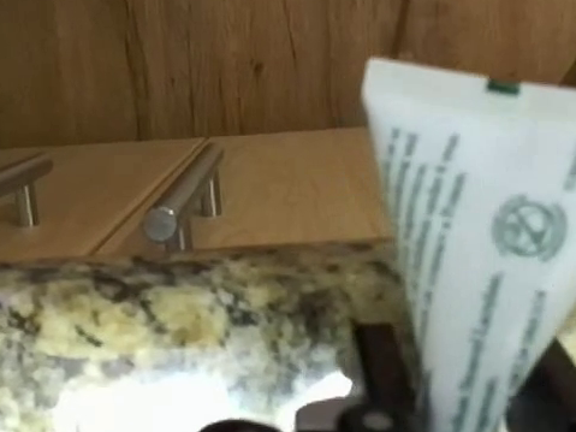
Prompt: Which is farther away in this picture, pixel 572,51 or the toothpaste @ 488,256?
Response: pixel 572,51

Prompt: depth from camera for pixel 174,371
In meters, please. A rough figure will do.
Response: about 0.18 m

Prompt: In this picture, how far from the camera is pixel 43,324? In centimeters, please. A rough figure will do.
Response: about 18 cm

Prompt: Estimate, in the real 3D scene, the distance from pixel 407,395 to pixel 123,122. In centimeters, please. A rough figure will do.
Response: about 96 cm

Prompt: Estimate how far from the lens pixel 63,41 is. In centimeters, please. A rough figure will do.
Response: about 105 cm

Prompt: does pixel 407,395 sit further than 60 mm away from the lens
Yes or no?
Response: yes

